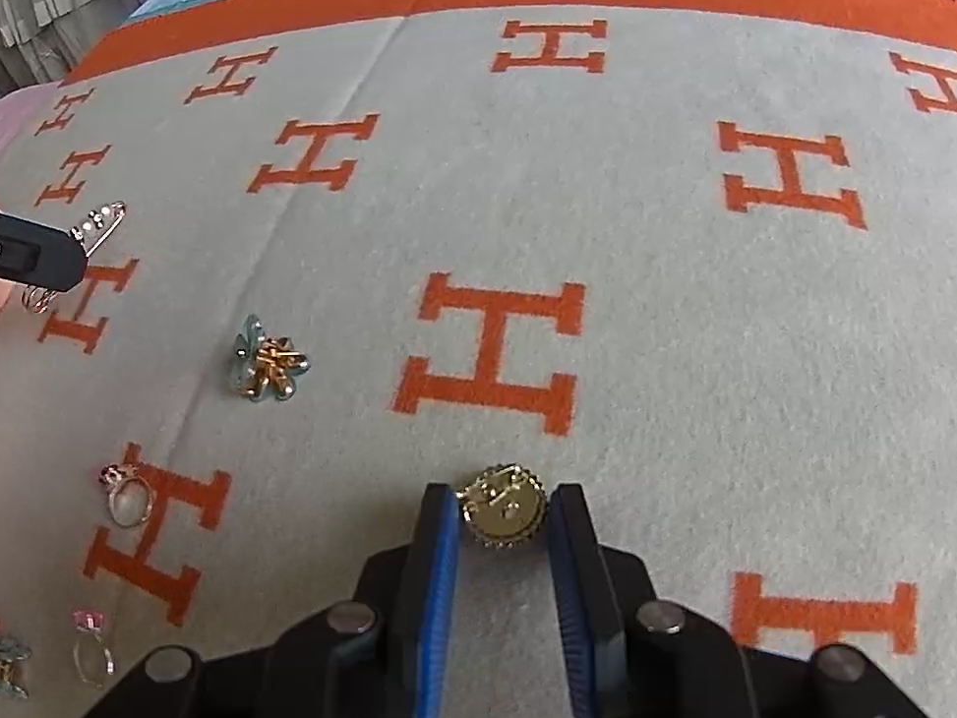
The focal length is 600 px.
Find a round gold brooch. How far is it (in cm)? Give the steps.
Pixel: (503, 505)
Opposite edges: (487, 469), (523, 541)
Span in the image = √((523 - 487)² + (541 - 469)²) = 80 px
Physical span ≈ 1.8 cm
Distance = focal length · physical span / span in the image = 600 · 1.8 / 80 = 13.5 cm
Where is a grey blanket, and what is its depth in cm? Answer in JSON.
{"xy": [697, 278], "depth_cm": 15.9}
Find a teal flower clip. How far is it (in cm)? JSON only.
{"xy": [269, 362], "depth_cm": 15.9}
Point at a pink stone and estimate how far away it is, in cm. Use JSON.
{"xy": [127, 495], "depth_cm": 15.3}
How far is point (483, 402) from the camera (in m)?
0.150
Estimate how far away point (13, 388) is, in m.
0.187
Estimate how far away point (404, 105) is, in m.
0.225
